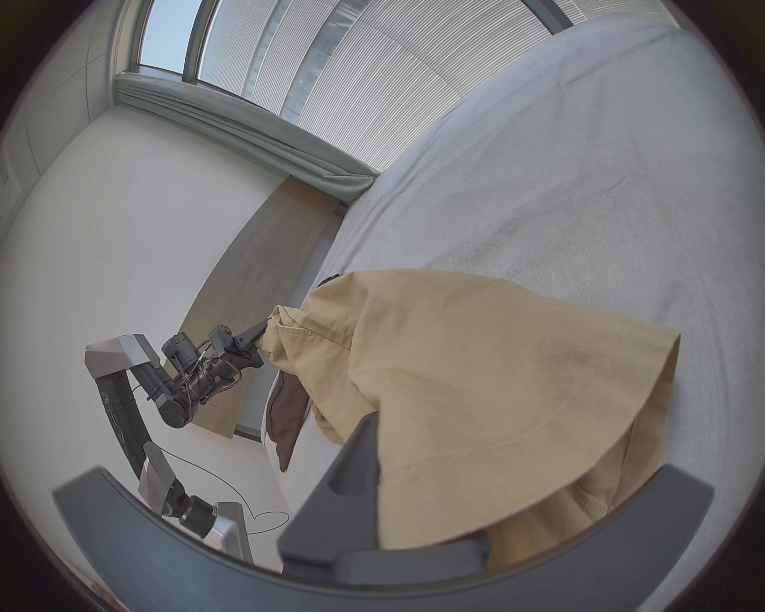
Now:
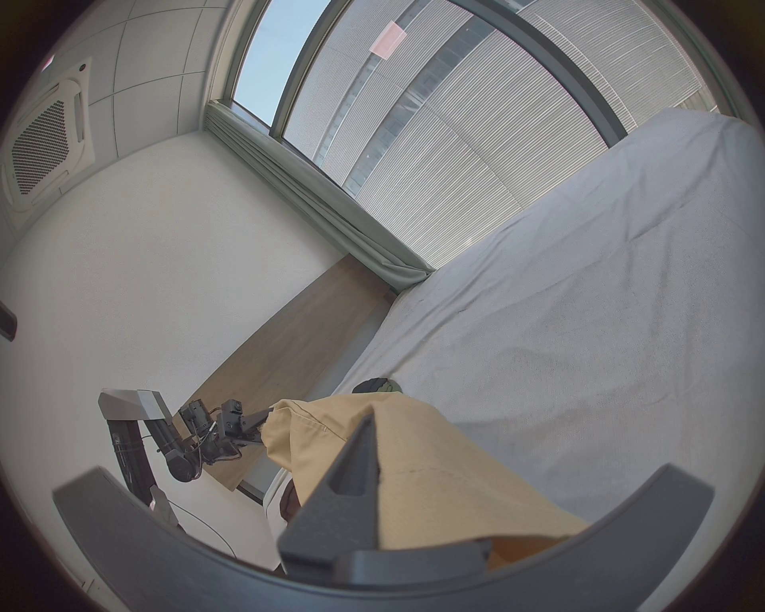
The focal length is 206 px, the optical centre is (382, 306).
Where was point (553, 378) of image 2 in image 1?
[487, 203]
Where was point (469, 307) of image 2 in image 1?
[409, 185]
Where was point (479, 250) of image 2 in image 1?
[421, 140]
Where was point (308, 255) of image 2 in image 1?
[248, 188]
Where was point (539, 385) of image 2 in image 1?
[473, 213]
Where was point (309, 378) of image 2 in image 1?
[274, 306]
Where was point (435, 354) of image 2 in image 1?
[379, 235]
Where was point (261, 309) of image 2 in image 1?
[210, 252]
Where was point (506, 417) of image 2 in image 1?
[444, 253]
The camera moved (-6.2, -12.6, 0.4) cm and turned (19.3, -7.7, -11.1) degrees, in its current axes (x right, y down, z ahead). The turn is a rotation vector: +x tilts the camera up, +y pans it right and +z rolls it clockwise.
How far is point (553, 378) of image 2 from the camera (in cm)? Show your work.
Same point in image 1: (487, 203)
Lens distortion: too large to triangulate
Estimated depth ≈ 23.5 cm
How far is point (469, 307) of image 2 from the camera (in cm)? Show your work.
Same point in image 1: (409, 185)
Lens distortion: too large to triangulate
Estimated depth ≈ 59.3 cm
